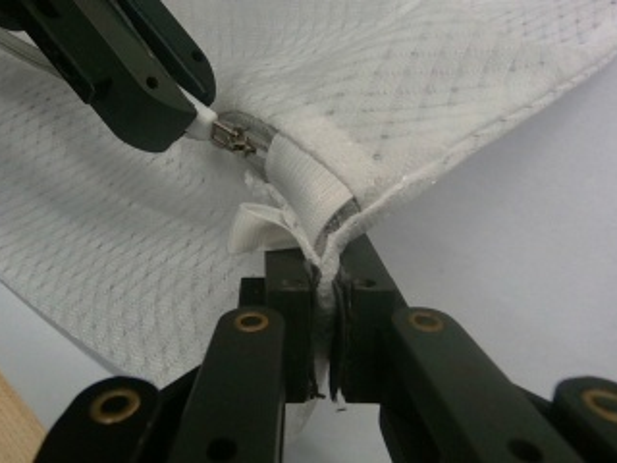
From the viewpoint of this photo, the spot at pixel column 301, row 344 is 3.0 in away.
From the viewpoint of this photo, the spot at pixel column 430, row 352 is 2.5 in away.
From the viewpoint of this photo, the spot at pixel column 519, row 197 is 6.7 in away.
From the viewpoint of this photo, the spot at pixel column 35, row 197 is 6.6 in away.
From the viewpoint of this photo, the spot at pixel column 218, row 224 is 6.1 in away.
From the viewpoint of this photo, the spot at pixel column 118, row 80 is 3.4 in away.
